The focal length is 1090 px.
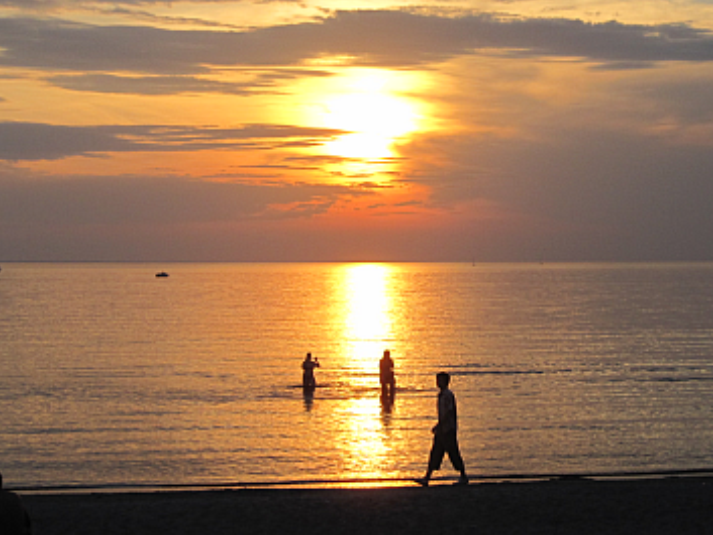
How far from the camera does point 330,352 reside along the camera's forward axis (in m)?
77.0

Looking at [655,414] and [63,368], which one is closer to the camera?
[655,414]

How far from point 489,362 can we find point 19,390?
92.5ft

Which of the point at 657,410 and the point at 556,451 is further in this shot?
the point at 657,410

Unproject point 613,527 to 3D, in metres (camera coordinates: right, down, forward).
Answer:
(3.46, 3.51, 14.73)

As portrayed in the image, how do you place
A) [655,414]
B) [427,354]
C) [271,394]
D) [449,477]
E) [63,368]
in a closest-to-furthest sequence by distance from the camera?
[449,477] → [655,414] → [271,394] → [63,368] → [427,354]

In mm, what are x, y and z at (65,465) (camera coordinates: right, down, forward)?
(-7891, 5369, 29991)

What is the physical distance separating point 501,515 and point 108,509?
6.00 m

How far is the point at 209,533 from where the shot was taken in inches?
583

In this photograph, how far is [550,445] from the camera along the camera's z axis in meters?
32.7

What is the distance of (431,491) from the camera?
18.0 meters

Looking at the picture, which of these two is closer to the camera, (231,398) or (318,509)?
(318,509)

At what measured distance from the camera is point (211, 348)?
254 feet

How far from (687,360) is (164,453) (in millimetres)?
41340

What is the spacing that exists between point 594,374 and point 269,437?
86.8 feet

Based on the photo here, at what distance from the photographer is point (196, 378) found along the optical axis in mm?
55805

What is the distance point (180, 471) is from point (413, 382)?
28.1 m

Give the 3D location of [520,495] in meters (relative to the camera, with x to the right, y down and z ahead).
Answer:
(2.63, 3.66, 17.56)

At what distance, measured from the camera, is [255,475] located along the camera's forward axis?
91.6 ft

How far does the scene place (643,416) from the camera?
130 feet

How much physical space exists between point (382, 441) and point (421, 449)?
7.83ft

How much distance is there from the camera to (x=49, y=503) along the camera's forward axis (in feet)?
57.9

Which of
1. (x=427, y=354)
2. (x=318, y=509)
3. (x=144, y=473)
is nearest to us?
(x=318, y=509)
